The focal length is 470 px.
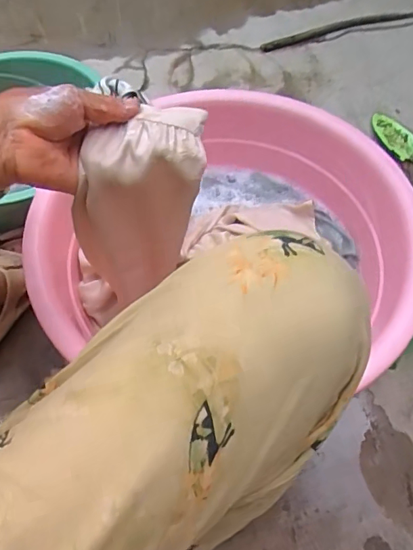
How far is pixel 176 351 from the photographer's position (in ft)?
0.769

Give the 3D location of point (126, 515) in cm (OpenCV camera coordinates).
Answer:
(-3.7, 11.2, 21.7)

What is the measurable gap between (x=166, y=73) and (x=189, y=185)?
710mm

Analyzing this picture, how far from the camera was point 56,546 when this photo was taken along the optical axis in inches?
8.39

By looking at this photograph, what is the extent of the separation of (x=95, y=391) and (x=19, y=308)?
50.4cm

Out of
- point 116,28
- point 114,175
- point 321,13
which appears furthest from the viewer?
point 116,28

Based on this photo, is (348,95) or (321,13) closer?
(348,95)

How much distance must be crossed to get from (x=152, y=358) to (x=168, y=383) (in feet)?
0.052

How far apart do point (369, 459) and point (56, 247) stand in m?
0.502

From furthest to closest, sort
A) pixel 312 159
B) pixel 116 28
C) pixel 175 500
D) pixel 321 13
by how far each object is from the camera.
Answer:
1. pixel 116 28
2. pixel 321 13
3. pixel 312 159
4. pixel 175 500

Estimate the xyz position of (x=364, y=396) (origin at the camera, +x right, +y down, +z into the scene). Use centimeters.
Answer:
(22.1, 17.0, 65.9)

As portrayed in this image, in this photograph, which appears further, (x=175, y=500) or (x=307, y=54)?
(x=307, y=54)

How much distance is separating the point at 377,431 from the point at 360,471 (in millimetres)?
58

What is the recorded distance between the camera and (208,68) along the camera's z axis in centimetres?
104.2

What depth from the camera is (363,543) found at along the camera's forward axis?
0.570 m

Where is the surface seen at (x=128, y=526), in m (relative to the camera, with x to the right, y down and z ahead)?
(-0.036, 0.117, 0.218)

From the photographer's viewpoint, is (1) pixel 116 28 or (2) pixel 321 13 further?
(1) pixel 116 28

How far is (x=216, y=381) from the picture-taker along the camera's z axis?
8.91 inches

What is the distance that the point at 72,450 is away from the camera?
0.229 metres

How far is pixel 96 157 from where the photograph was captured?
1.242 feet

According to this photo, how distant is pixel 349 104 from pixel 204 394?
2.927 ft

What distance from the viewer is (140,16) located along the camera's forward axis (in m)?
1.244

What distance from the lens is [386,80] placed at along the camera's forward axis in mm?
980
